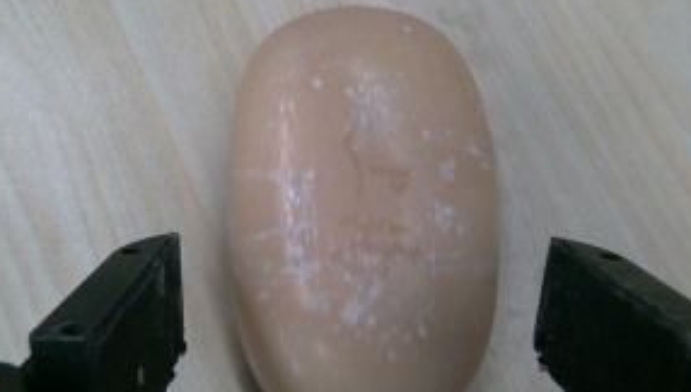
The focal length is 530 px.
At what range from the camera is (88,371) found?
60 mm

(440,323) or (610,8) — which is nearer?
(440,323)

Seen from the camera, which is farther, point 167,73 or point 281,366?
point 167,73

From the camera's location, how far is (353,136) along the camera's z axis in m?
0.11

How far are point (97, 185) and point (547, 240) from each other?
0.373 feet

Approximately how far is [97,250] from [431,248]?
0.08 m

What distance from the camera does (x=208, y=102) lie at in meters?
0.13

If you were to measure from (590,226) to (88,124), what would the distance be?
130 millimetres

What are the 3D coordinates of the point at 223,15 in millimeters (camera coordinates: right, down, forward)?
(-31, -46, 134)

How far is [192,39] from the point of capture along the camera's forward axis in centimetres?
13.2

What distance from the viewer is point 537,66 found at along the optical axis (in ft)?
0.47

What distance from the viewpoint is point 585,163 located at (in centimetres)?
14.1

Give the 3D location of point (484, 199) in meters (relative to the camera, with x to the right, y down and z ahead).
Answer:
(0.029, 0.001, 0.113)

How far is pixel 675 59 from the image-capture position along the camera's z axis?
0.15 m

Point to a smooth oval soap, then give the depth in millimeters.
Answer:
[361, 211], 106 millimeters

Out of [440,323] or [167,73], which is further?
[167,73]

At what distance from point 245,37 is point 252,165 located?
43mm

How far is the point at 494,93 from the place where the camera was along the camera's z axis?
14.0cm
